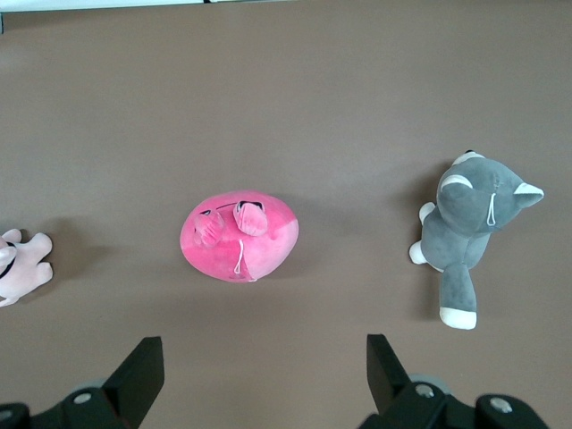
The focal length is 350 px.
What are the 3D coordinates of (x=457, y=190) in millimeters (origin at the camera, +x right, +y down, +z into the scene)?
(237, -35, 484)

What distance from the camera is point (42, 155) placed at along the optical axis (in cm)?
64.9

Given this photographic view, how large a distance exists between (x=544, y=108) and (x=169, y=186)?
2.288 feet

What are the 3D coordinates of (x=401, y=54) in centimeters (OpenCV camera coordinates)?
(20.6, -29.3, 62.3)

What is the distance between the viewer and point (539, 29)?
2.012 feet

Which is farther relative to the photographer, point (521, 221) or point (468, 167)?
point (521, 221)

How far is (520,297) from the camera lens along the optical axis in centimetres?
62.8

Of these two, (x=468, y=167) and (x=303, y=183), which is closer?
(x=468, y=167)

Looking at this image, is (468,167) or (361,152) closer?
(468,167)

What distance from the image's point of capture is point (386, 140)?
62.9cm

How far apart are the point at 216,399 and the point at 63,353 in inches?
12.16

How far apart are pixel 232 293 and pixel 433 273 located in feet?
1.226

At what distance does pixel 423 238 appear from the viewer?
596mm

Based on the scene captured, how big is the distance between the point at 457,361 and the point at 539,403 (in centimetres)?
16.7

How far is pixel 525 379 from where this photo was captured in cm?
63.2

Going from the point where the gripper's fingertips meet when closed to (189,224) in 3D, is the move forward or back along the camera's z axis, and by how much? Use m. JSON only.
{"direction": "forward", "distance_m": 0.354}

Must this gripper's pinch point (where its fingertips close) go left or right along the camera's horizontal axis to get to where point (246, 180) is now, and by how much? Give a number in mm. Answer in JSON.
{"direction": "left", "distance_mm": 67}

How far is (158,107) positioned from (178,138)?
68 mm

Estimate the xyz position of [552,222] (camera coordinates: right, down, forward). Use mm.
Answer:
(481, 11, 622)

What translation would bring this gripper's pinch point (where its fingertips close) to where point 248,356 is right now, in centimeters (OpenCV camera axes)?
(-6.3, 20.5, 48.6)

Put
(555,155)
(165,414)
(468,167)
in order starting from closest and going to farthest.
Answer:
1. (468,167)
2. (555,155)
3. (165,414)

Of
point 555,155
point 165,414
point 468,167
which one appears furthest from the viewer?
point 165,414

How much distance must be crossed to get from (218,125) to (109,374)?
0.518m

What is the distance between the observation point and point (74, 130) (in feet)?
2.119

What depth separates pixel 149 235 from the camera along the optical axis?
2.126 ft

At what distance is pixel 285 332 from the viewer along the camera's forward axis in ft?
2.120

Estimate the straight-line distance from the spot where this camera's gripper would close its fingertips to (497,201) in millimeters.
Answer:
443
